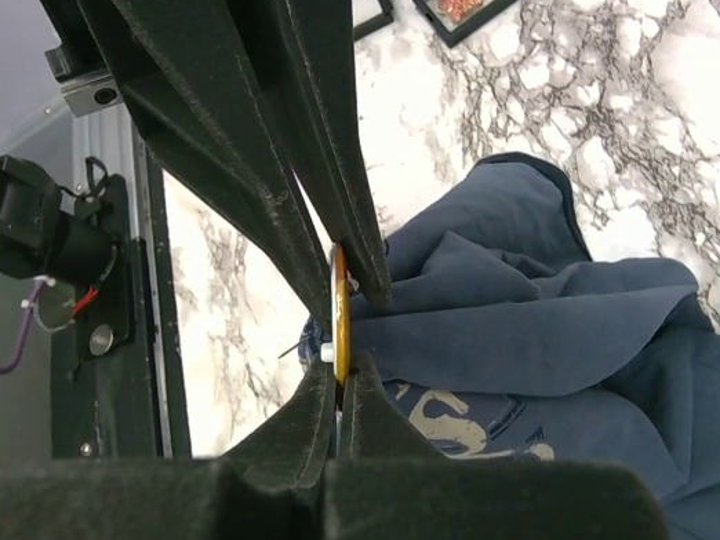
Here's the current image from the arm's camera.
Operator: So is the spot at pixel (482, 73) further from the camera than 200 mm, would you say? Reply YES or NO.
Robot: YES
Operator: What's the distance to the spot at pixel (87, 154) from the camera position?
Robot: Approx. 637 mm
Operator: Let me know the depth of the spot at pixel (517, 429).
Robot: Approx. 202 mm
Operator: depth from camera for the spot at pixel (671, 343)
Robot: Approx. 283 mm
